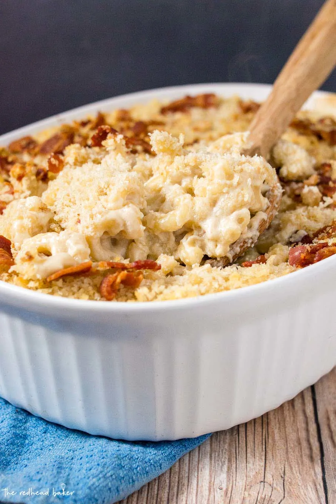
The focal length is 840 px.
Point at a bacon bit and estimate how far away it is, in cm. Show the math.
Position in the image: (129, 265)
Edge pixels: (96, 265), (160, 265)
Apparent size = 160 - 96 = 64 px
Physical size ≈ 4.0 cm
Distance from the camera = focal length × physical size / apparent size = 840 × 4.0 / 64 = 52.5 cm
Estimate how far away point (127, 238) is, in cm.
54.7
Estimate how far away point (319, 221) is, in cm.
59.4
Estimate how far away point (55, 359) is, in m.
0.525
